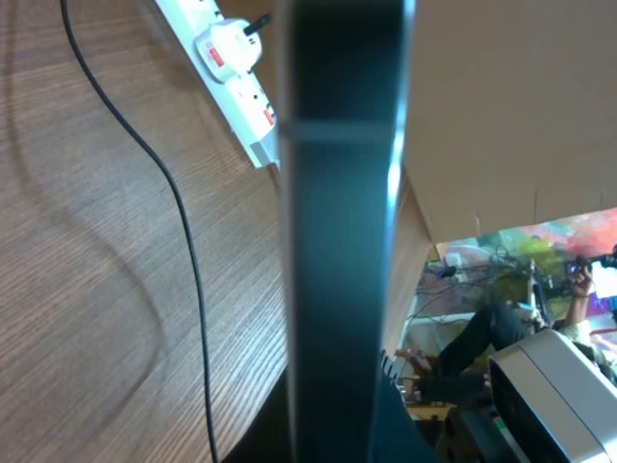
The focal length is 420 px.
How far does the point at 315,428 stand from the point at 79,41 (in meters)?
0.379

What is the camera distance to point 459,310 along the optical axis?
7.959 ft

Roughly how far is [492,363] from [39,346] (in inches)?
11.04

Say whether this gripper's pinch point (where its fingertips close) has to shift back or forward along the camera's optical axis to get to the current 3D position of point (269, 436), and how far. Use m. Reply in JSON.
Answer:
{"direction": "back", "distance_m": 0.026}

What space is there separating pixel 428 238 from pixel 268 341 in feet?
1.893

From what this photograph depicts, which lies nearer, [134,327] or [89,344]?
[89,344]

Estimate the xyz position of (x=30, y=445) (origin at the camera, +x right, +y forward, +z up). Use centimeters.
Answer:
(-17.3, 26.7, -13.4)

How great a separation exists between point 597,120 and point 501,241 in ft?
5.874

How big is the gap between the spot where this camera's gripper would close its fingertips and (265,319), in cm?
36.9

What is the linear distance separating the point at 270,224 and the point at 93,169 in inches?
8.10

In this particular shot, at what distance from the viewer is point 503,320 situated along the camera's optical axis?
1.657 meters

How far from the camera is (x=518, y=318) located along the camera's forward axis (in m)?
1.701

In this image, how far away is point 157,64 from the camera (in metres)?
0.399

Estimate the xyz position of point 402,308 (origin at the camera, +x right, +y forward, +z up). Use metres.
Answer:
(0.173, 0.753, -0.140)

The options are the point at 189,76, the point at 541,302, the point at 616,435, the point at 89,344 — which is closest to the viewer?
the point at 616,435

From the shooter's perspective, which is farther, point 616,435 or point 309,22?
point 616,435

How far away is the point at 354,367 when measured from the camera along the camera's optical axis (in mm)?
57

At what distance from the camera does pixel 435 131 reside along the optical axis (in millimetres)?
793

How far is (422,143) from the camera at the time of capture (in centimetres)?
81.5

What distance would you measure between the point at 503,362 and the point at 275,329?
1.171 feet

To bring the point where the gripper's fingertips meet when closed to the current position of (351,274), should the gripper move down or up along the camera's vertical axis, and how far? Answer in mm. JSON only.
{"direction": "up", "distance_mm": 29}

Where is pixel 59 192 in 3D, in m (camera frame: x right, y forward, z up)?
(-0.179, 0.309, 0.028)

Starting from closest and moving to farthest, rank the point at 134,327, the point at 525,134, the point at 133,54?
the point at 134,327
the point at 133,54
the point at 525,134

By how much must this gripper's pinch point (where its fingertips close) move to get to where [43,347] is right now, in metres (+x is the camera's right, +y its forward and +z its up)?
(-0.179, 0.187, -0.043)

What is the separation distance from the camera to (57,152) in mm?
312

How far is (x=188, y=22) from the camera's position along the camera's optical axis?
0.403 m

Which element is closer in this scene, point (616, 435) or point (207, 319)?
point (616, 435)
